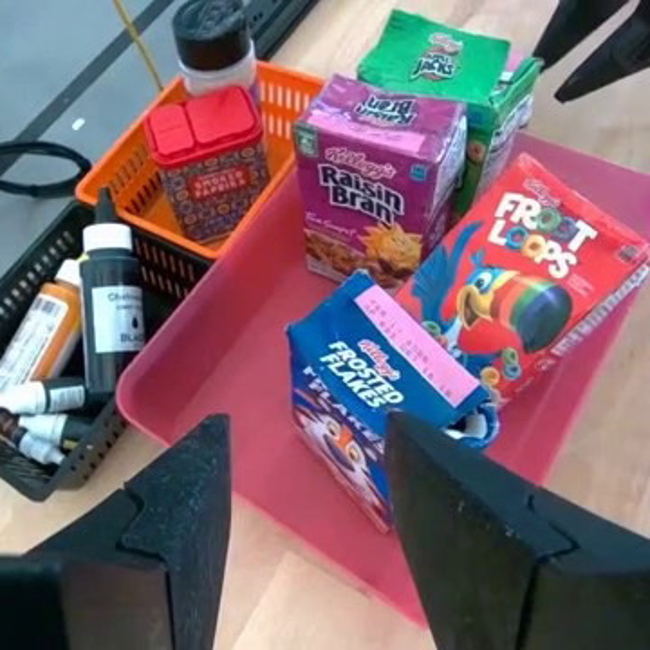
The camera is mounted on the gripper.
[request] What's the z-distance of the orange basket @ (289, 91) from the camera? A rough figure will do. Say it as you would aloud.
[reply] Thirty-nine centimetres.
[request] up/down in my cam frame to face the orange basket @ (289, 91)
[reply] Up.
